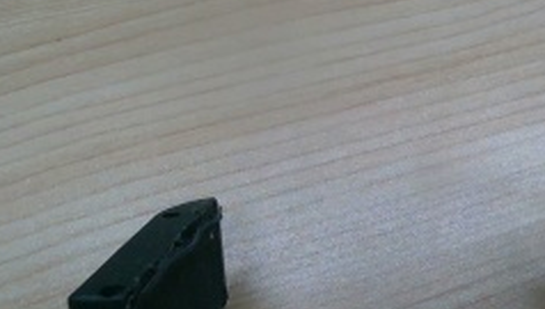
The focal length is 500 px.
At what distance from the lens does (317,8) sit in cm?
15.2

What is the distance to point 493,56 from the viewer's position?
0.133 m

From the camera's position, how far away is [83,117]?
0.138m

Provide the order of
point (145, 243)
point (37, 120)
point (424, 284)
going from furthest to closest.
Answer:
point (37, 120)
point (424, 284)
point (145, 243)

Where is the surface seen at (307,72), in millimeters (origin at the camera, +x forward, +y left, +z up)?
(138, -10, 22)

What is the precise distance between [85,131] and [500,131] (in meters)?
0.105

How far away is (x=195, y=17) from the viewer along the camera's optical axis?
0.156 metres

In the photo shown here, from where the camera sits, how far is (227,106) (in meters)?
0.134

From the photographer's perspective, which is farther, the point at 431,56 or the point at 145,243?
the point at 431,56

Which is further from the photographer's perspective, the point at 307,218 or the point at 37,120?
the point at 37,120

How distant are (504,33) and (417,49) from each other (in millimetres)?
26

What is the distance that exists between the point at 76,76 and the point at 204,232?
8.4cm

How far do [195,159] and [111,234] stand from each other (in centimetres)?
2.6

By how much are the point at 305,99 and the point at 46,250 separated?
0.070 m

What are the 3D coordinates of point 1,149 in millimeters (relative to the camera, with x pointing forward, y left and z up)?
(136, 66, 1)

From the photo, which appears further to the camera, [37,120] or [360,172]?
[37,120]

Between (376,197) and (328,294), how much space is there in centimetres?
2.6

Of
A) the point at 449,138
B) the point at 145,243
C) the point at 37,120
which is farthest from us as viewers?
the point at 37,120

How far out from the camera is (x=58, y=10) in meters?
0.165

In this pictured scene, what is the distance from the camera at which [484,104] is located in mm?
124

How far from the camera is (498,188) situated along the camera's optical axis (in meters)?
0.110

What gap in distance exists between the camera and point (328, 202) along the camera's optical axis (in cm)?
11.4

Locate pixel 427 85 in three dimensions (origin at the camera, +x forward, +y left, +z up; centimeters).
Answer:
(13.0, -4.1, 1.8)
